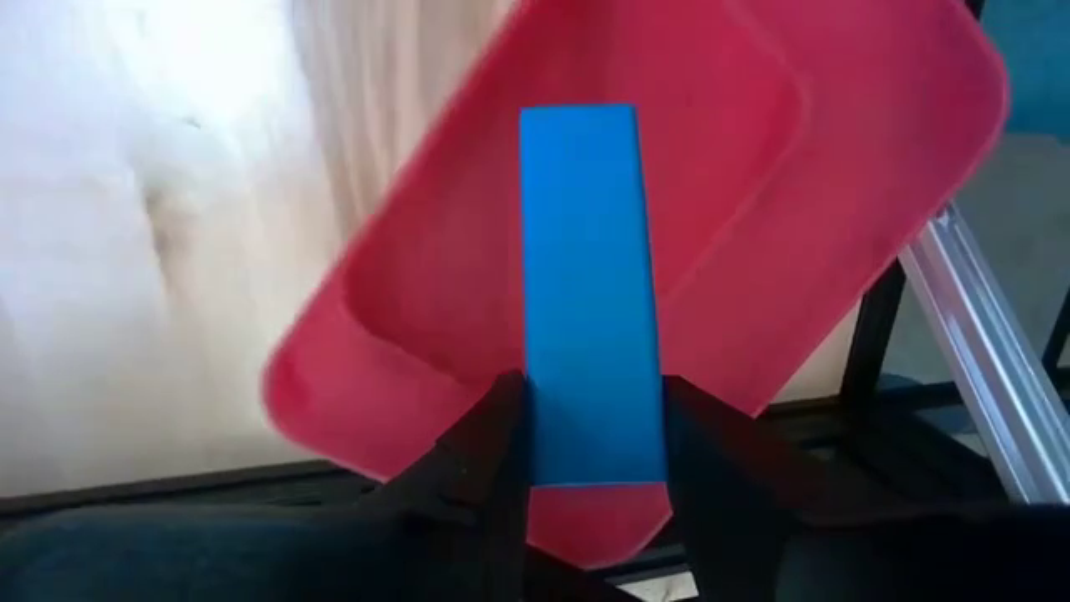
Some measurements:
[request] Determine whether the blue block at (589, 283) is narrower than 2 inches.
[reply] yes
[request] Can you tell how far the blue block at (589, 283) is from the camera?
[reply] 0.103 metres
